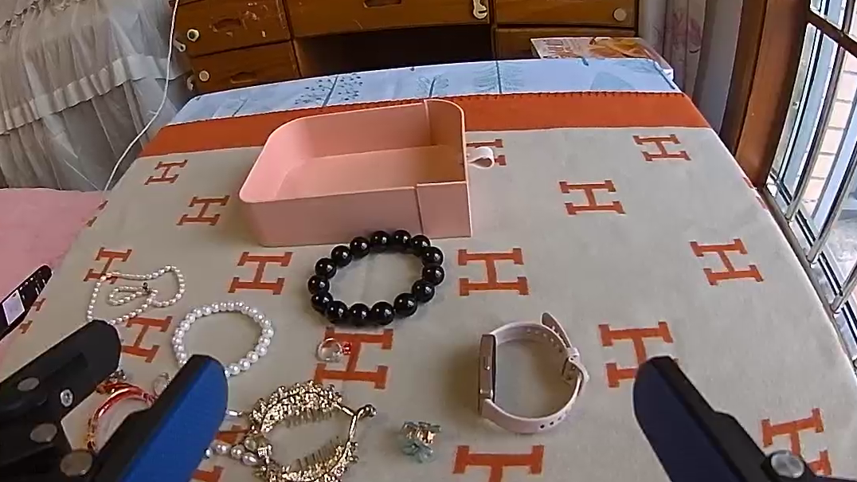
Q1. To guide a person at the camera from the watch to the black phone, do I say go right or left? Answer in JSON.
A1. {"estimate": "left"}

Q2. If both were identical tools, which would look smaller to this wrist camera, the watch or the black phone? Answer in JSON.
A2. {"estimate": "the black phone"}

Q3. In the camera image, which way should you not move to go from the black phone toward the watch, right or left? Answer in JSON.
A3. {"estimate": "left"}

